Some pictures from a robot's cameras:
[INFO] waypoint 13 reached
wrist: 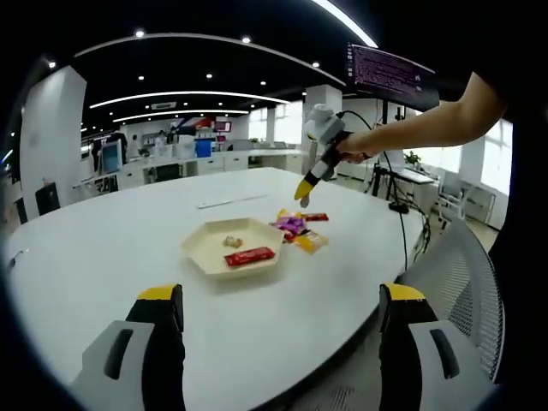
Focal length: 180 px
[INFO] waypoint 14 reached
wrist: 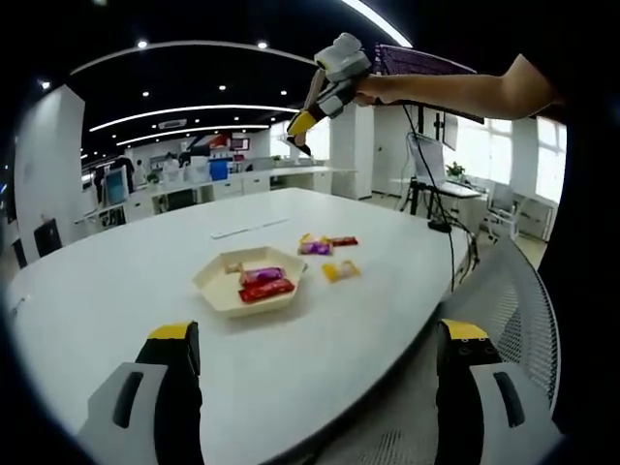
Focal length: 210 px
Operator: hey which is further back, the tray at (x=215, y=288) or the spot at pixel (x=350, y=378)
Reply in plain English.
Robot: Of the tray at (x=215, y=288) and the spot at pixel (x=350, y=378), the one farther from the camera is the tray at (x=215, y=288).
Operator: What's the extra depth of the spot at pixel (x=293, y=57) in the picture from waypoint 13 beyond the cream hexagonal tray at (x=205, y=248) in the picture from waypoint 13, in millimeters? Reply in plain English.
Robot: Relative to the camera, the spot at pixel (x=293, y=57) in the picture from waypoint 13 is deeper than the cream hexagonal tray at (x=205, y=248) in the picture from waypoint 13 by 2238 millimeters.
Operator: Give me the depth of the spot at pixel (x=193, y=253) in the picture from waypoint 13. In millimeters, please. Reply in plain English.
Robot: The spot at pixel (x=193, y=253) in the picture from waypoint 13 sits 335 millimeters from the camera.
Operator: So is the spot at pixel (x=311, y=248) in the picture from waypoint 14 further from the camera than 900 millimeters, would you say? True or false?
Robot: false
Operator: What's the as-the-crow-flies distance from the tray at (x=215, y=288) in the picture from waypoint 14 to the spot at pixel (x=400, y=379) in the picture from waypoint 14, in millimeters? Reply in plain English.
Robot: The distance separating the tray at (x=215, y=288) in the picture from waypoint 14 and the spot at pixel (x=400, y=379) in the picture from waypoint 14 is roughly 342 millimeters.
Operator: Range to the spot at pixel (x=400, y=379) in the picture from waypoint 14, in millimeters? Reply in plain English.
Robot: The camera depth at the spot at pixel (x=400, y=379) in the picture from waypoint 14 is 203 millimeters.
